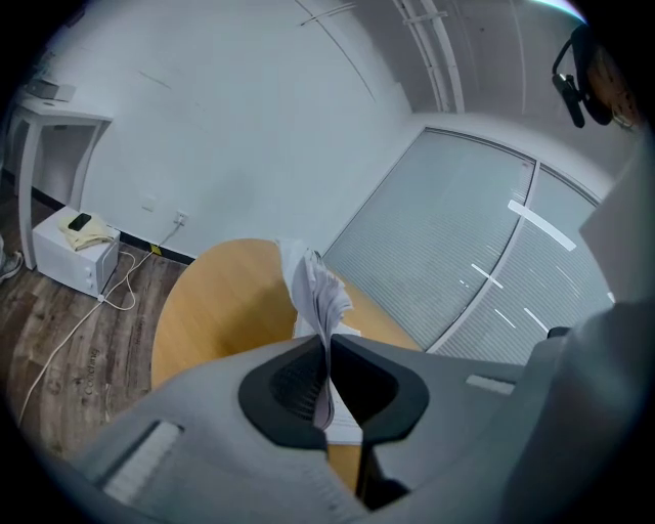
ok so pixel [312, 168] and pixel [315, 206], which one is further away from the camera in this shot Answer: pixel [315, 206]
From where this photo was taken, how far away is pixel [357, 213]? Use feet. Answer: ~4.4 feet
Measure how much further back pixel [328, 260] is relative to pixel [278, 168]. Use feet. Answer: ~1.1 feet
